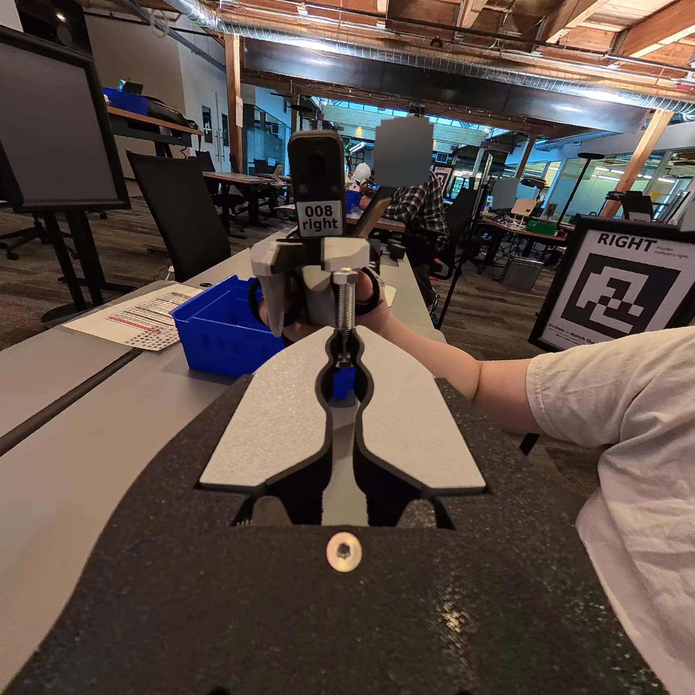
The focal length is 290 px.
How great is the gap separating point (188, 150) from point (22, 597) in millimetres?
6372

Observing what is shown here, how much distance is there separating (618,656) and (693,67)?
6.994 m

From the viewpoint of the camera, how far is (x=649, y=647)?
22.9cm

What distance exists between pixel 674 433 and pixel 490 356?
2.083 meters

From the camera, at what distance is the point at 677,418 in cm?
24.9

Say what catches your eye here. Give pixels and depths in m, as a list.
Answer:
- nut (343,359): 0.127 m
- bolt (345,300): 0.124 m

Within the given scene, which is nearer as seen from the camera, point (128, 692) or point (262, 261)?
point (128, 692)

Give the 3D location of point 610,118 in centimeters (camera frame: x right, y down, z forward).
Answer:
(428.1, -373.8, 475.3)

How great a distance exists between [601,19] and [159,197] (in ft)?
20.394

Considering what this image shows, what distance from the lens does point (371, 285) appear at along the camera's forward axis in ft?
0.789

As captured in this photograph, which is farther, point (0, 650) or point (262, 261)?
point (0, 650)

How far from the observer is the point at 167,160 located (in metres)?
1.084

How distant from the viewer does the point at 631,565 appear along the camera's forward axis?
262 mm

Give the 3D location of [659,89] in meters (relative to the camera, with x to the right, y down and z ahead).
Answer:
(4.337, -3.582, 4.055)

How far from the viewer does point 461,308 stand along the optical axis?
2999 millimetres

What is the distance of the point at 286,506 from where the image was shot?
0.230 feet

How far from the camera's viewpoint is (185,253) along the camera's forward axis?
3.649ft

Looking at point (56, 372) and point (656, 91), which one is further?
point (656, 91)
